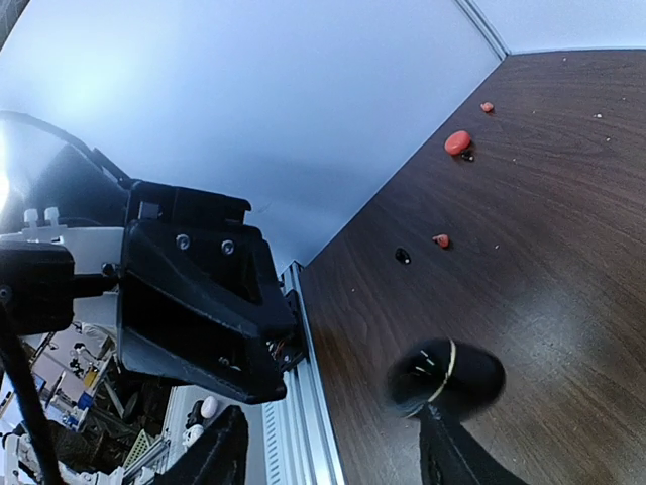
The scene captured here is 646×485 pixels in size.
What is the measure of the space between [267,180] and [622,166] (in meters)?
0.632

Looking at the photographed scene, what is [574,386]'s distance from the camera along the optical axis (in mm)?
204

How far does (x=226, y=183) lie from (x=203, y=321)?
23.59 inches

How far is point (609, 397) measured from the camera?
17.5 cm

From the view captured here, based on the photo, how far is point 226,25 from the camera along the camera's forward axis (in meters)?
0.577

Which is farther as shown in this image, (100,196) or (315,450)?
(315,450)

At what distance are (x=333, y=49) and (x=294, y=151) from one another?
0.765ft

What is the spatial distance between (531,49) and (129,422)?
381.0cm

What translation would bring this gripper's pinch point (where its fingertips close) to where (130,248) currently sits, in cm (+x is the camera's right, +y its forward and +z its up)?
(-8.1, 3.0, 5.2)

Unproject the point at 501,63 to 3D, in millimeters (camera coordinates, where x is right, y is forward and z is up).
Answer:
(416, 676, 426)

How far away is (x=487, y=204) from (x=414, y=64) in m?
0.420

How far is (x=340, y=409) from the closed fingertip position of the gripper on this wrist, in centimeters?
33.5

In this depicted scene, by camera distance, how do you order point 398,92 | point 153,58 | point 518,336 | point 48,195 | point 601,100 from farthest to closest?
1. point 398,92
2. point 153,58
3. point 601,100
4. point 518,336
5. point 48,195

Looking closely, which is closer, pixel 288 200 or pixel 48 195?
pixel 48 195

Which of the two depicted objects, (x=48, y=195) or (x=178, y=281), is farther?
(x=48, y=195)

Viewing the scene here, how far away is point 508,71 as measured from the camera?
23.38 inches

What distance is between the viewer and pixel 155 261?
114 millimetres

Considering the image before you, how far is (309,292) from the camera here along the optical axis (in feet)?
2.150

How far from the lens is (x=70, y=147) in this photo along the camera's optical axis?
6.56 inches

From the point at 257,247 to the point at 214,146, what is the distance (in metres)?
0.587

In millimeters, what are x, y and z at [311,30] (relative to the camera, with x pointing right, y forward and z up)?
(-34, 611, 428)

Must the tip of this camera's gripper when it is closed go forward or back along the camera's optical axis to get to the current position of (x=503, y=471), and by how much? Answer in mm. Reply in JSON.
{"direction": "back", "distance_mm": 38}

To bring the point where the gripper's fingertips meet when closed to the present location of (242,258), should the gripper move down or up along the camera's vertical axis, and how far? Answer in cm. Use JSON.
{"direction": "up", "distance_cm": 4.7}

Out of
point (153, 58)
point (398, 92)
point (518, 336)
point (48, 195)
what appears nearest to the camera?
point (48, 195)

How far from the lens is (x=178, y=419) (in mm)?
738

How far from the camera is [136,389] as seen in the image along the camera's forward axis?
9.916 ft

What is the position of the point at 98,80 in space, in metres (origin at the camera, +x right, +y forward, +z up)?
(-0.488, 0.560, 0.340)
